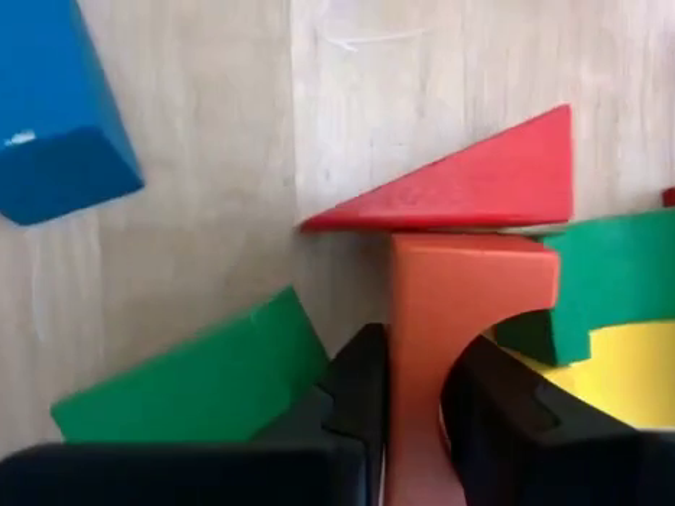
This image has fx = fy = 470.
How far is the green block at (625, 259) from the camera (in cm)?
12.3
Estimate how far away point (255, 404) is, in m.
0.10
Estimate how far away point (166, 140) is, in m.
0.11
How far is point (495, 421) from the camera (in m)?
0.06
